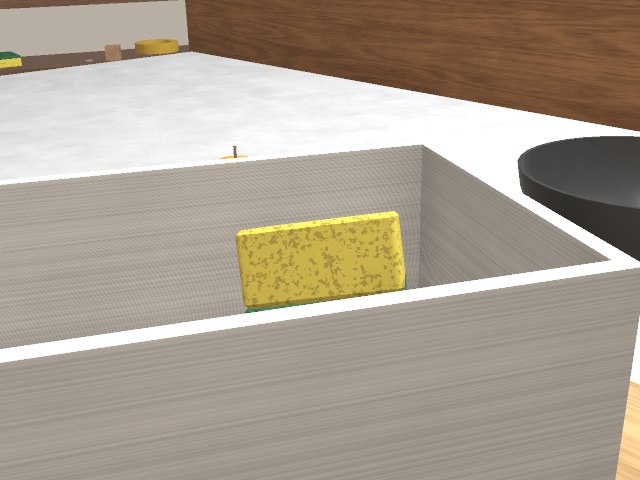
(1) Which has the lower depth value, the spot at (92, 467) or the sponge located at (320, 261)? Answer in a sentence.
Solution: I'd say the spot at (92, 467).
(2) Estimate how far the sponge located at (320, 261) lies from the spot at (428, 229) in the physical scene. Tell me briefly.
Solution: 16.5 centimetres or so.
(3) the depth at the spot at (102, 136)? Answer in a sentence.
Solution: The spot at (102, 136) sits about 99.1 centimetres away.
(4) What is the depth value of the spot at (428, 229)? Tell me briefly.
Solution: Somewhere near 46.0 centimetres.
